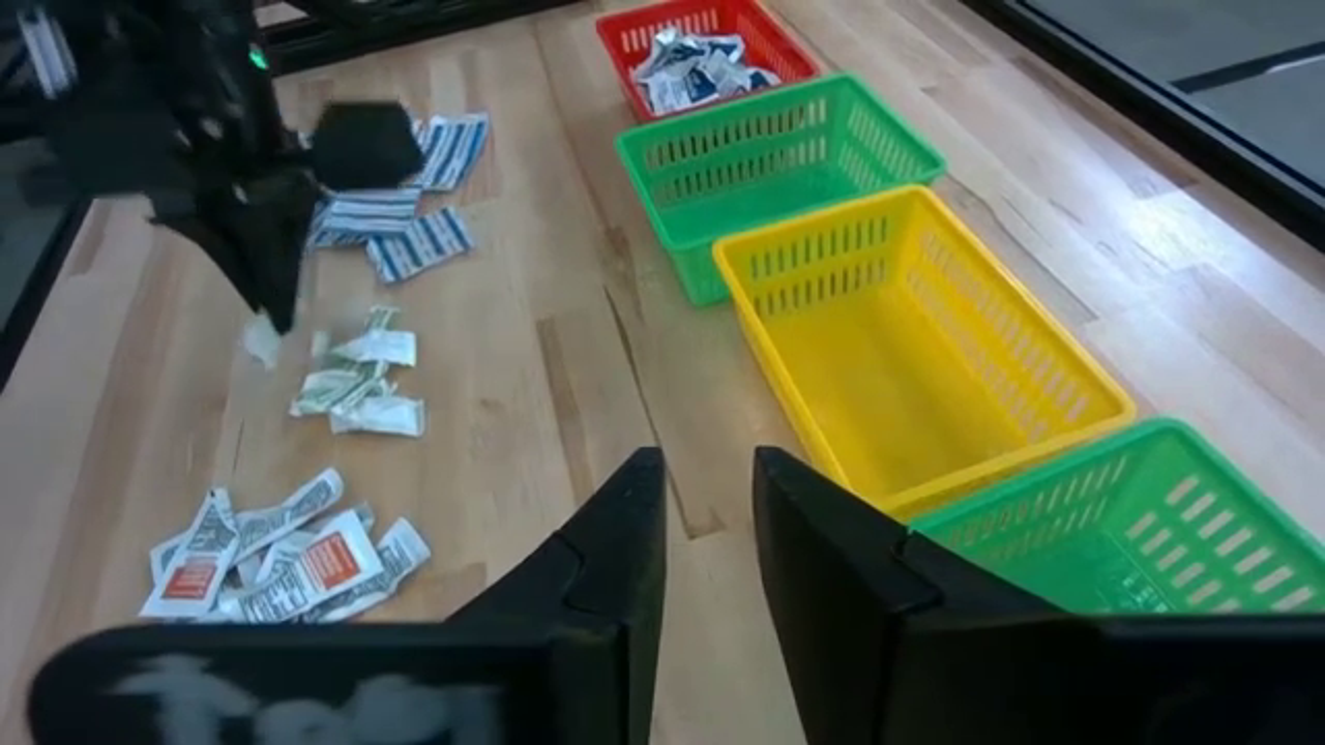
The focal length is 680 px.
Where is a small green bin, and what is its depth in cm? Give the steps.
Position in the image: (798, 147)
Edge pixels: (655, 225), (886, 109)
Apparent span = √((886 − 655)² + (225 − 109)²) = 258 px
True span ≈ 14.9 cm
Depth = focal length × true span / apparent span = 680 × 14.9 / 258 = 39.3 cm
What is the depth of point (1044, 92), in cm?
46.6
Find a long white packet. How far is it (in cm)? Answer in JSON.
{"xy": [338, 561], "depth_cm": 28.9}
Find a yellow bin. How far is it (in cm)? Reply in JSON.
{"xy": [936, 381], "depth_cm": 32.3}
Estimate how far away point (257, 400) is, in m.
0.370
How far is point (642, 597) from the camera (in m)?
0.071
